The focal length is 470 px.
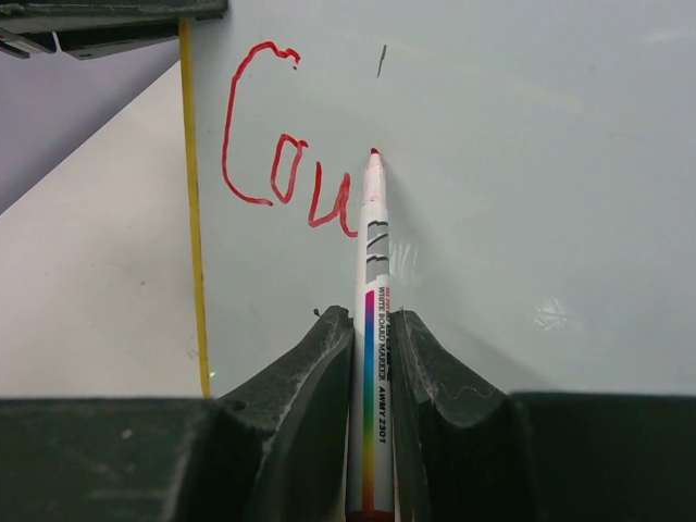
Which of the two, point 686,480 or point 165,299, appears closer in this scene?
point 686,480

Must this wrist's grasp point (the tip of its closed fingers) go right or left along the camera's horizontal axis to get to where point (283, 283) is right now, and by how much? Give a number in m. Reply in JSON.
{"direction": "left", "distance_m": 0.038}

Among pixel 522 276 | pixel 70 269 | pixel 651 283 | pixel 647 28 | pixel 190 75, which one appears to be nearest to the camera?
pixel 647 28

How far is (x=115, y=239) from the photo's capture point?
0.426 m

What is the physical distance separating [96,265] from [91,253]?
1.5 centimetres

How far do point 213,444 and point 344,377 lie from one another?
0.227 ft

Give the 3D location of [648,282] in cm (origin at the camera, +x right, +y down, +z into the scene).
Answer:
(9.7, 0.7, 14.4)

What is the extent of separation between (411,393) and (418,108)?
0.377 ft

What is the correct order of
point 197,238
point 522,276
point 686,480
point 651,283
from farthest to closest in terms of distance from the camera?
1. point 197,238
2. point 522,276
3. point 651,283
4. point 686,480

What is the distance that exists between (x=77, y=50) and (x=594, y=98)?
215mm

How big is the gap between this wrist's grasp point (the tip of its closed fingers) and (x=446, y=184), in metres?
0.058

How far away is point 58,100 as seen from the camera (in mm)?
485

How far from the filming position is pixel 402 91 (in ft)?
0.545

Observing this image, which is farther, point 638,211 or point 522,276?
point 522,276

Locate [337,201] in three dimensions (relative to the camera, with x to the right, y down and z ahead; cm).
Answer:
(-0.4, -2.5, 19.8)

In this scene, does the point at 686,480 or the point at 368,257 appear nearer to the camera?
the point at 686,480

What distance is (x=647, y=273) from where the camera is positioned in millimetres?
144

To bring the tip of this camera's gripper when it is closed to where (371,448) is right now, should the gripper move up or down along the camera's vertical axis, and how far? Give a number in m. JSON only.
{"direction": "down", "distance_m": 0.023}

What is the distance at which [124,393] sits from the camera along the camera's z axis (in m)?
0.356

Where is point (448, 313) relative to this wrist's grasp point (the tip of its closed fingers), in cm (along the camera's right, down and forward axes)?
(3.3, 0.3, 3.8)

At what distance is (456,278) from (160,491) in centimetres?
16.0

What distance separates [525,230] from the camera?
0.524 ft

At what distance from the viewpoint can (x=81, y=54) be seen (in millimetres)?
227

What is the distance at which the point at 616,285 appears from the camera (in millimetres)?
150

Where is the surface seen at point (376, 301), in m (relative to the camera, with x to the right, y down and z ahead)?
(0.008, 0.011, 0.129)

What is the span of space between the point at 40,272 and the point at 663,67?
18.71 inches

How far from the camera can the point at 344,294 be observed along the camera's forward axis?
21.2 centimetres
